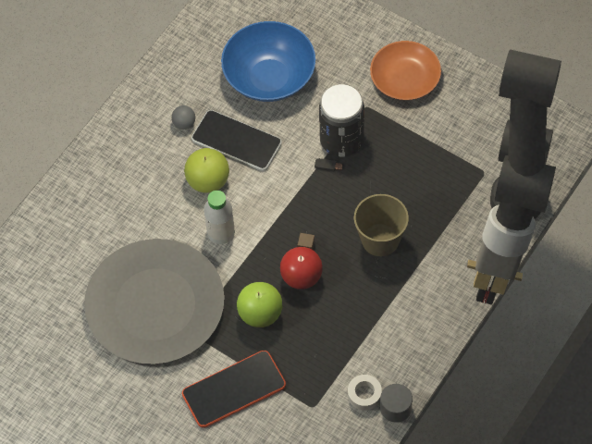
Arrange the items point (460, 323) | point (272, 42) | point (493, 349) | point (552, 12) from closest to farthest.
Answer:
point (460, 323) < point (272, 42) < point (493, 349) < point (552, 12)

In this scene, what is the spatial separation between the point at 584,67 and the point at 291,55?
98.5 cm

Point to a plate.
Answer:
(154, 301)

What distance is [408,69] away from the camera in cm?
334.5

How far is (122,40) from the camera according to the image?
4.17 m

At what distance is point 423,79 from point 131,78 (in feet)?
1.73

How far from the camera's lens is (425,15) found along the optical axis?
4177mm

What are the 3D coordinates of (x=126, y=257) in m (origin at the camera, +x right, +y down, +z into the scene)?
(-0.290, 0.061, 3.160)

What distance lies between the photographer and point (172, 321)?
10.204 ft

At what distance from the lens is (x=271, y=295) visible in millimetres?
3060

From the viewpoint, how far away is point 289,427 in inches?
118.73

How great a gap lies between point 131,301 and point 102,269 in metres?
0.08

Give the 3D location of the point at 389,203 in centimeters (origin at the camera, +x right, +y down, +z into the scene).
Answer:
(16.0, -3.1, 314.4)

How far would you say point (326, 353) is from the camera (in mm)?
3078

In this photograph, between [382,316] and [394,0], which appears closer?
[382,316]

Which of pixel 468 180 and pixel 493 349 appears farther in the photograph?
pixel 493 349

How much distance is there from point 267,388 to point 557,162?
26.15 inches

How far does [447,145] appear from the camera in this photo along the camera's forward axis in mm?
3270
